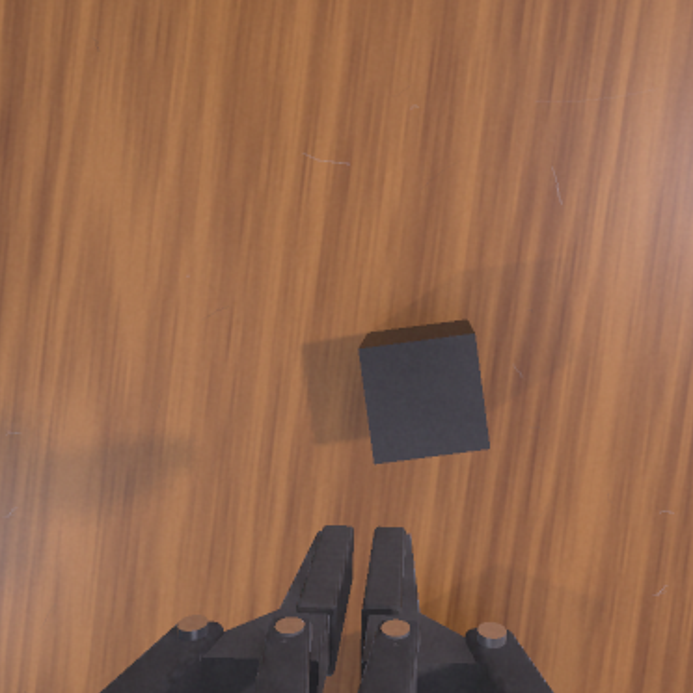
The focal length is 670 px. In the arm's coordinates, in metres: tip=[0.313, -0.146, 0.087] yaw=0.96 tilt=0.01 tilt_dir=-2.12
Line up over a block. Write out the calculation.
Block: at (423, 392)
Where the gripper would land: (386, 434)
Offset right in the image: about 0.012 m
Offset up in the image: about 0.016 m
Image right, in the arm's axes = (cos(yaw), sin(yaw)) = (cos(0.96), sin(0.96)) = (0.574, 0.819)
Image up, in the arm's axes = (-sin(yaw), cos(yaw)) = (-0.819, 0.574)
Move = offset right * image right + offset up * image up = 0.012 * (0.574, 0.819) + 0.016 * (-0.819, 0.574) = (-0.006, 0.019) m
Target = tip + move = (0.313, -0.146) + (-0.006, 0.019) = (0.307, -0.127) m
Distance to move = sqrt((-0.006)^2 + 0.019^2) = 0.01992 m
Lined up to begin with (within 0.02 m)? 0.01992 < 0.02, so yes
